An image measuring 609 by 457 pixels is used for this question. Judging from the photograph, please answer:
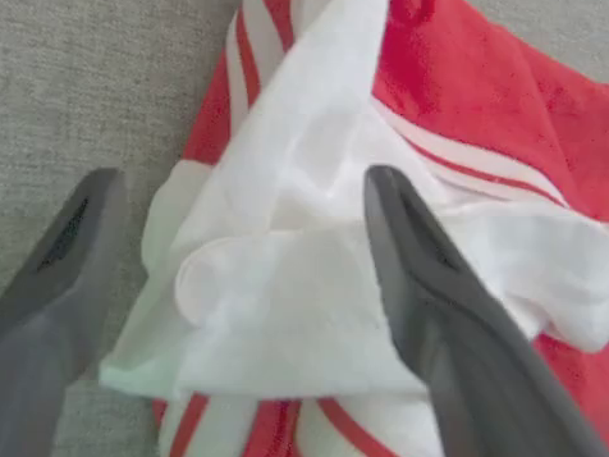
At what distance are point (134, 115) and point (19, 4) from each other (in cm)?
3.4

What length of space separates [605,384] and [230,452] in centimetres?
14.7

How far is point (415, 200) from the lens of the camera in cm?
9.7

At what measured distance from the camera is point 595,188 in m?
0.242

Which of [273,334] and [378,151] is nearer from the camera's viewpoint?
[273,334]

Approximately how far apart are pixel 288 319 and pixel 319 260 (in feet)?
0.039

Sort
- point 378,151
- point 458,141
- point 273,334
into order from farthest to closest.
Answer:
1. point 458,141
2. point 378,151
3. point 273,334

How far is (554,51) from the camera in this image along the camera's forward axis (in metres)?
0.259

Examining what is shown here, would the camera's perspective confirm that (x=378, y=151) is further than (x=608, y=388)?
No

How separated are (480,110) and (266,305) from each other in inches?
3.75

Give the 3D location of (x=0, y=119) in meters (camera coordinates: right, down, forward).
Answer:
(-0.060, -0.021, 0.117)

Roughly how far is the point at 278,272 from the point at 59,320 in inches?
1.79

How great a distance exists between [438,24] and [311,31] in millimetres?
68

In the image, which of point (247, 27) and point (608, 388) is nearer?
point (247, 27)

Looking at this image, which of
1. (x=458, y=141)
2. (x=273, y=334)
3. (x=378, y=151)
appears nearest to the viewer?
(x=273, y=334)

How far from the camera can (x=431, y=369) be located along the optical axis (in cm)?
8.3

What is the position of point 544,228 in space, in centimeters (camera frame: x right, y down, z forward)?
(5.3, -0.1, 14.8)

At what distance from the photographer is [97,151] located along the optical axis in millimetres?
129

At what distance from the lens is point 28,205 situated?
0.120 m

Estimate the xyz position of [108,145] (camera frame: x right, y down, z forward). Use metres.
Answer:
(-0.042, -0.018, 0.131)

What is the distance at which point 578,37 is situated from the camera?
277 mm

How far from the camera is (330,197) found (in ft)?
0.407

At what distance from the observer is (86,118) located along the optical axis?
0.128 meters
